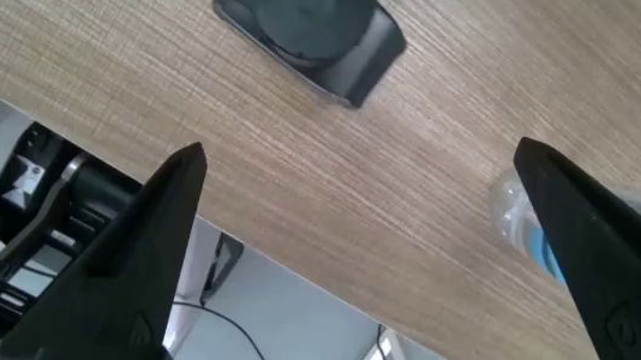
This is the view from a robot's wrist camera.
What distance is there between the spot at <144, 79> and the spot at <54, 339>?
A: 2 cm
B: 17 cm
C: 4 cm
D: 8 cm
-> B
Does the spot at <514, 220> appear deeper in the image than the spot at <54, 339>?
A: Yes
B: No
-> A
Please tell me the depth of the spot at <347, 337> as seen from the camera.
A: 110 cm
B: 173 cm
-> A
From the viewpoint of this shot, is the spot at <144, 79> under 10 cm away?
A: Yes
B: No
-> B
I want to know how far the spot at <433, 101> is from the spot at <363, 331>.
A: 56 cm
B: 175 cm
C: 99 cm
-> C
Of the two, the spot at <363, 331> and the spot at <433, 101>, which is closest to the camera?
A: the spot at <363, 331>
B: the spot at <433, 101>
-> B
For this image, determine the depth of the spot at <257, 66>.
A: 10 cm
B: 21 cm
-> B
